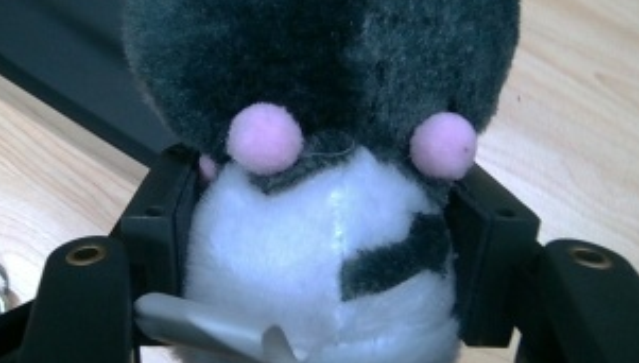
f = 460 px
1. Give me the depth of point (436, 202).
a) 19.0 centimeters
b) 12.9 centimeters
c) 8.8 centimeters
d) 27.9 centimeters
c)
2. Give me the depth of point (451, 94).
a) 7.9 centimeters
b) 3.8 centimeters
a)
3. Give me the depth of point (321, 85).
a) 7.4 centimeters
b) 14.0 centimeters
a)
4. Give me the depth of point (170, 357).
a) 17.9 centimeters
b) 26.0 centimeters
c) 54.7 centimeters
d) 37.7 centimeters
b)
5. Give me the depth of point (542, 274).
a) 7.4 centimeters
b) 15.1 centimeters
a)
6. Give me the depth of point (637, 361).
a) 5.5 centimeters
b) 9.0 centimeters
a)
